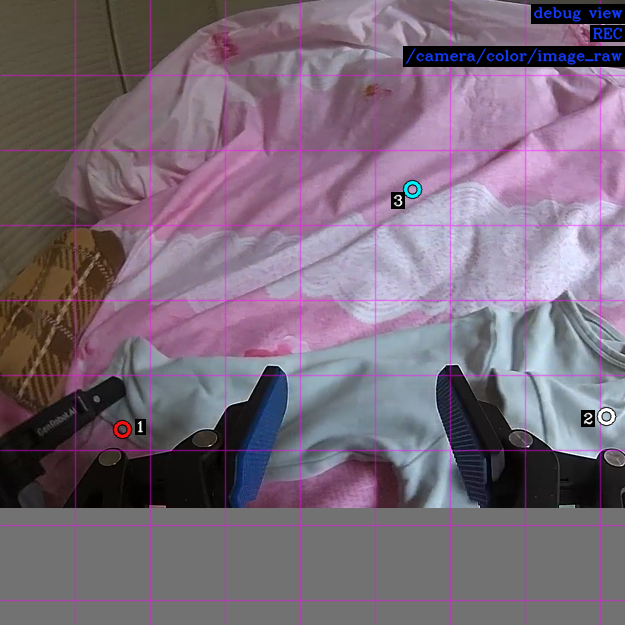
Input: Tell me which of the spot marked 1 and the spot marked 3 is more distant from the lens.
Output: The spot marked 3 is further away.
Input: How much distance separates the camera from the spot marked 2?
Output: Somewhere near 0.118 metres.
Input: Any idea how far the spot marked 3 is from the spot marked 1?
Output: ~0.340 metres
